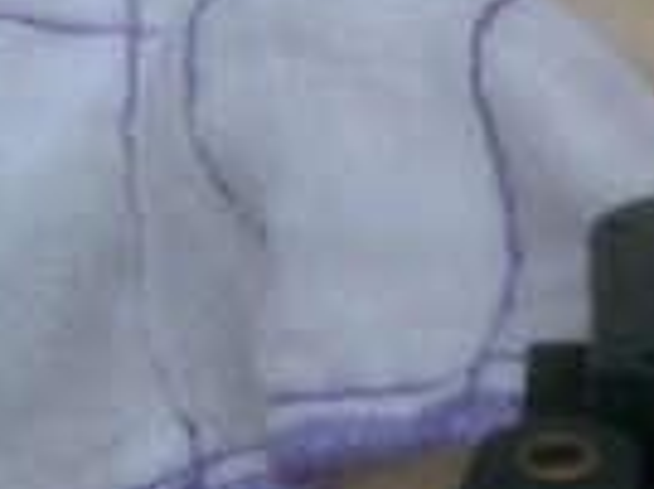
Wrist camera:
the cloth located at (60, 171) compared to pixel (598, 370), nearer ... pixel (598, 370)
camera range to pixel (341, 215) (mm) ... 152
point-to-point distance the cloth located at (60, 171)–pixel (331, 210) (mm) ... 56
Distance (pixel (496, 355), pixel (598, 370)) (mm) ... 60
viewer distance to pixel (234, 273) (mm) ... 172
